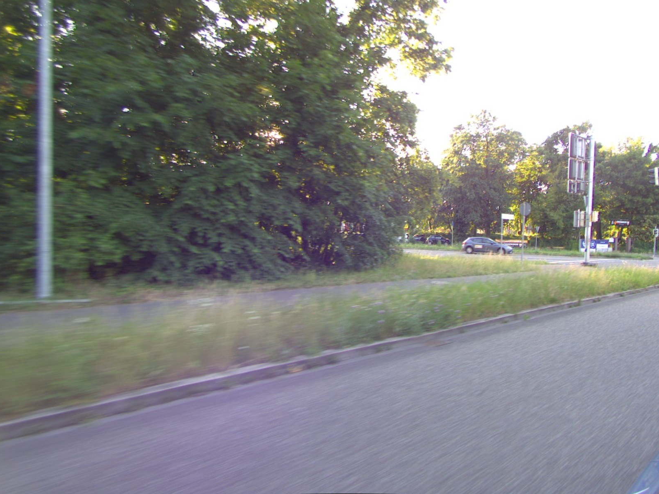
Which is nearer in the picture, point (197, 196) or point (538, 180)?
point (197, 196)

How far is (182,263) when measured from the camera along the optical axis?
1015 cm

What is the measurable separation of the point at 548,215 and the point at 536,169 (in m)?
22.2

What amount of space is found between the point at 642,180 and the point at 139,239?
65.9 m

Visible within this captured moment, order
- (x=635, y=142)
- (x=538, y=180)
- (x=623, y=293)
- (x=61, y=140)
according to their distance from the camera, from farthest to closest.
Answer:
(x=538, y=180) > (x=635, y=142) > (x=623, y=293) > (x=61, y=140)

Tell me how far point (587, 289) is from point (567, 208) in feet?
150

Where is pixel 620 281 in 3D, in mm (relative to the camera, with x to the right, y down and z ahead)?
(8703, 1005, 11837)

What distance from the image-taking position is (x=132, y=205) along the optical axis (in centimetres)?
948

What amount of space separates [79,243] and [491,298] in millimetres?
8600

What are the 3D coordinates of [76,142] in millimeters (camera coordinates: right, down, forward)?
(-6359, -2550, 10624)

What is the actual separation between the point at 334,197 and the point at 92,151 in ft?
20.4

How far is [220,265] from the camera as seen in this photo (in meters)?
10.0

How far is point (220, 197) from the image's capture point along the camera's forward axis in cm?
1014

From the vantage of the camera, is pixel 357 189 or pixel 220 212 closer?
pixel 220 212

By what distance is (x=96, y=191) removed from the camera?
364 inches

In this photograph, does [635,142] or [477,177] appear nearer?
[477,177]

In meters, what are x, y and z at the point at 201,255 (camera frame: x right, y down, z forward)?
(-3.06, 0.18, 9.96)

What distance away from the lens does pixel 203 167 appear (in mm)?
10107

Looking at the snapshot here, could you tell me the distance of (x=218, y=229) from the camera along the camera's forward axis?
9946 millimetres

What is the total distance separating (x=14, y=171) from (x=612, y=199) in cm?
6296

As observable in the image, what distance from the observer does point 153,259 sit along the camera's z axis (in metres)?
9.82

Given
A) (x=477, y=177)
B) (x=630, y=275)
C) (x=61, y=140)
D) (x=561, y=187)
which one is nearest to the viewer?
(x=61, y=140)

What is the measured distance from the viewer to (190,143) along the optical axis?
31.2 ft
